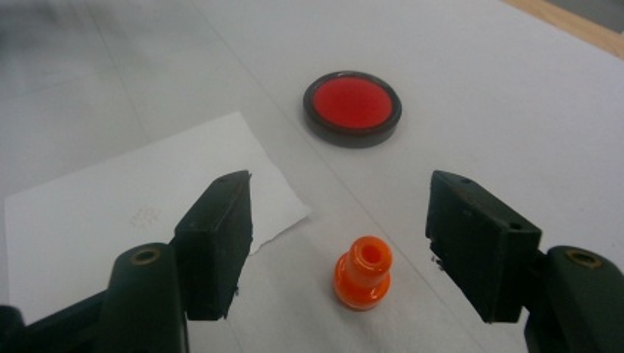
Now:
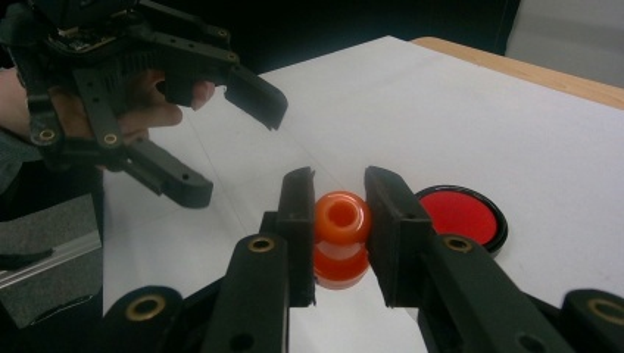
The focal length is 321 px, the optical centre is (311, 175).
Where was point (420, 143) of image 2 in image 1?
[340, 32]
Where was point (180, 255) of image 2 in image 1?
[55, 130]
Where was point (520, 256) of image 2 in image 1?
[409, 140]
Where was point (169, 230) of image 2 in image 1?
[44, 104]
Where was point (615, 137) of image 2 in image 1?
[523, 41]
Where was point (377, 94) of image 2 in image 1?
out of view
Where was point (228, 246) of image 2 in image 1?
[113, 122]
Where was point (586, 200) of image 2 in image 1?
[481, 95]
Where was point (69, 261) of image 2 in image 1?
out of view
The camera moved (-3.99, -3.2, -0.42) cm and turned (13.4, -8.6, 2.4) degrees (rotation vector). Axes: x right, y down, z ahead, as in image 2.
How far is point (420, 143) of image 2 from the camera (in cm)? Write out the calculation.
In image 1: (340, 32)
Lens distortion: small
Corrected for the turn = (340, 32) rotated by (-13.4, 8.6, -2.4) degrees = (382, 111)
Disparity in x = 382 - 420 = -38 px
Pixels from centre = 382 - 311 = 71 px
Depth = (focal length × move right - pixels from centre × move ahead) / disparity = (321 × (-3.99) - 71 × (-0.42)) / (-38) = (-1280.79 - (-29.82)) / (-38) = -1250.97 / (-38) = 32.9 cm
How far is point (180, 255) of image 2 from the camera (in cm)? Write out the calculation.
In image 1: (55, 130)
Lens distortion: small
Corrected for the turn = (55, 130) rotated by (-13.4, 8.6, -2.4) degrees = (126, 215)
Disparity in x = 126 - 180 = -54 px
Pixels from centre = 126 - 311 = -185 px
Depth = (focal length × move right - pixels from centre × move ahead) / disparity = (321 × (-3.99) - (-185) × (-0.42)) / (-54) = (-1280.79 - 77.7) / (-54) = -1358.49 / (-54) = 25.2 cm
